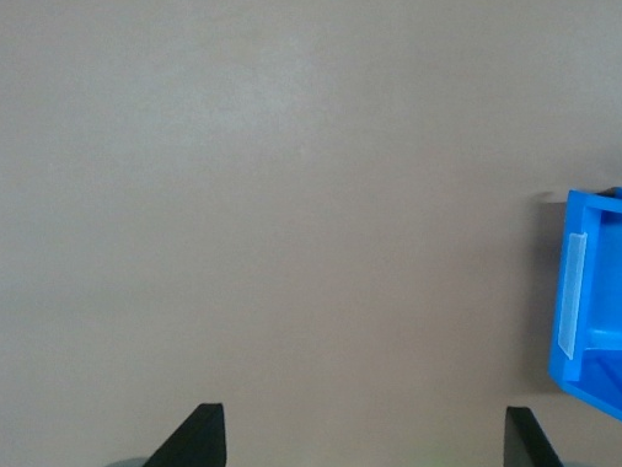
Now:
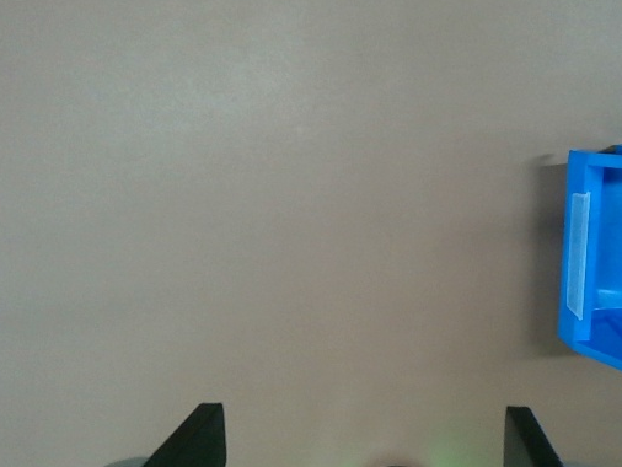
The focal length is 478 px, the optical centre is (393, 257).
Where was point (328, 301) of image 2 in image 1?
[320, 322]
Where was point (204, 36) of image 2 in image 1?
[217, 54]
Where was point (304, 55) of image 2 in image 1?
[313, 79]
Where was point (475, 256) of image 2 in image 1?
[469, 287]
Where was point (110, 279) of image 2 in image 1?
[105, 285]
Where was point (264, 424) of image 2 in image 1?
[248, 441]
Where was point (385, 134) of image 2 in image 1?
[387, 161]
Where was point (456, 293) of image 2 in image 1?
[449, 323]
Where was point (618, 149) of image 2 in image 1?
[618, 192]
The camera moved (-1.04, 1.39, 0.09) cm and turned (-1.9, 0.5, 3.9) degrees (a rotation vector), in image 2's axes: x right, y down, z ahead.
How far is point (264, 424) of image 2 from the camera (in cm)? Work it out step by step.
Match in image 1: (248, 441)
Lens distortion: small
Corrected for the turn = (248, 441) rotated by (1.9, -0.5, -3.9) degrees = (257, 433)
Parallax in y = 433 - 424 = 9 px, too small to triangulate
Estimated depth ≈ 70.0 cm
